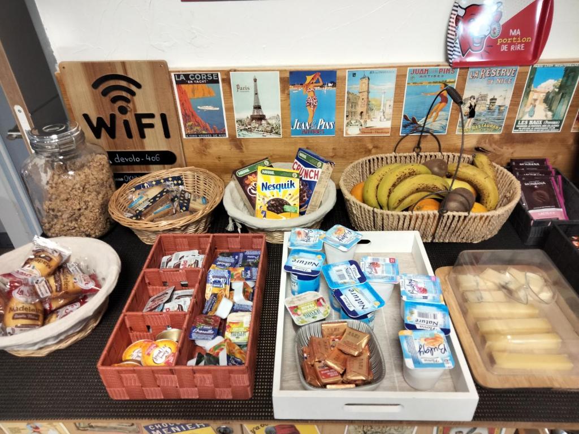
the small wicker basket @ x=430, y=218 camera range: 99.3 centimetres
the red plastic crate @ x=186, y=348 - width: 21.8 centimetres
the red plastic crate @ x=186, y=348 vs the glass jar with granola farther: the glass jar with granola
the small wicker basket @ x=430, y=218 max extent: 32.2 centimetres
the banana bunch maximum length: 25.5 centimetres
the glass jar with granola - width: 16.2 centimetres
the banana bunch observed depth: 101.4 centimetres
